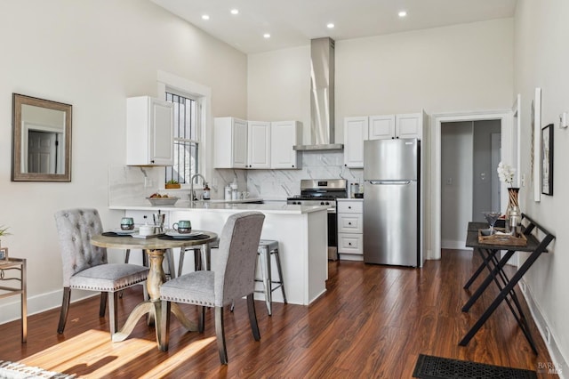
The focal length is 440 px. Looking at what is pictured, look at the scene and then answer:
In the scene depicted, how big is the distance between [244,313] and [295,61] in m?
4.77

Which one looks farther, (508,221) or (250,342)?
(508,221)

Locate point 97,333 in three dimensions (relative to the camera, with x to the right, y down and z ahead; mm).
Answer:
(-1408, 1081, 3348)

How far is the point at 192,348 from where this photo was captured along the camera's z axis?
3.01 m

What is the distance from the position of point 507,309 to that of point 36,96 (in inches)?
179

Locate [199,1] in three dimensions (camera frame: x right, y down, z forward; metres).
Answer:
(-1.03, -2.29, 5.42)

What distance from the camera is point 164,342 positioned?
9.66ft

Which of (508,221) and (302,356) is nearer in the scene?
(302,356)

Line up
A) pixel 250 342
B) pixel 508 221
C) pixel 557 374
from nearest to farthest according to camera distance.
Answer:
1. pixel 557 374
2. pixel 250 342
3. pixel 508 221

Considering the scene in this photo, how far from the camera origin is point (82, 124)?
174 inches

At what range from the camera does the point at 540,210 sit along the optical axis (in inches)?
137

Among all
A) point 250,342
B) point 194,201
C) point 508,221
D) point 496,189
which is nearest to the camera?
point 250,342

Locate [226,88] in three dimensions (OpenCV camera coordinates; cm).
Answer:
(-92, -159, 701)

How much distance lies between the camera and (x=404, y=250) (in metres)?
5.96

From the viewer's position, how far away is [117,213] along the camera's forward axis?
482 centimetres

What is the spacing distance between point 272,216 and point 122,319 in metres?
1.56

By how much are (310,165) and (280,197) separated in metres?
0.74

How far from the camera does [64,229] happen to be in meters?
3.38

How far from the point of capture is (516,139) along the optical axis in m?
5.88

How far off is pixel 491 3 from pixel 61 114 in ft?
16.9

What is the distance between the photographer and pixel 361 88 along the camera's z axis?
691 centimetres

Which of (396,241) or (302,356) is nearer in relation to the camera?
(302,356)

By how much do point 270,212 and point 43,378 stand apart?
2.16 meters
